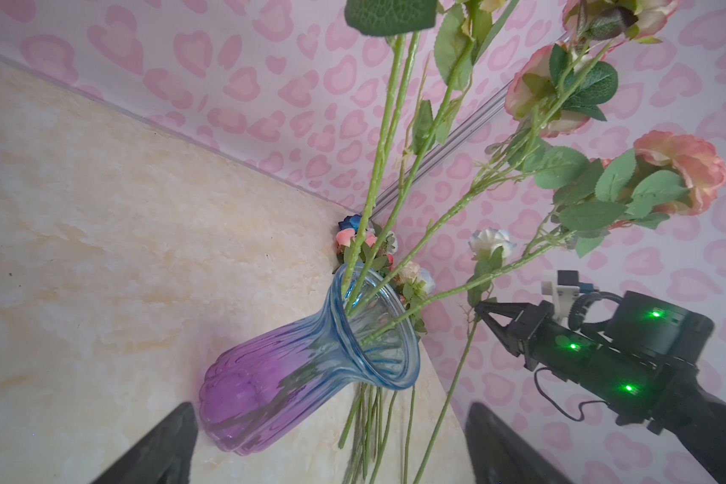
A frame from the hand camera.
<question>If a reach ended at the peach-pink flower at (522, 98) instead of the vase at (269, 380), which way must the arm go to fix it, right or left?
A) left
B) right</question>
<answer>A</answer>
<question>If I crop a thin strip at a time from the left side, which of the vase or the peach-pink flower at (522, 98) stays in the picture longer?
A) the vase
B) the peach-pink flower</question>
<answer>B</answer>
